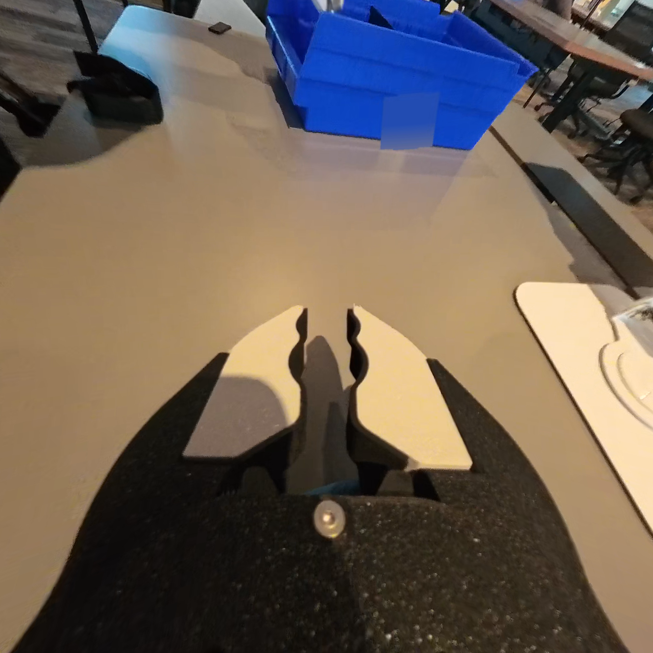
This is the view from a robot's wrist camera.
What's the distance from my viewpoint to the point at (332, 343)?
Options: 12 cm | 8 cm | 19 cm
Answer: 19 cm
Find which of the point at (208, 372) and the point at (114, 77) lies farther from the camera.
Options: the point at (208, 372) | the point at (114, 77)
Answer: the point at (114, 77)
Is it the point at (51, 255) or the point at (11, 83) that's closer to the camera?
Options: the point at (11, 83) | the point at (51, 255)
Answer: the point at (51, 255)
At what distance from the camera does the point at (474, 257) appear?
Options: 28 cm | 48 cm
Answer: 28 cm
What distance is there between the point at (474, 257) and the point at (62, 127)?
Options: 40 cm | 27 cm
Answer: 40 cm
What distance is the point at (62, 127) from the camera at?
Options: 11 cm | 51 cm | 5 cm | 24 cm
Answer: 24 cm
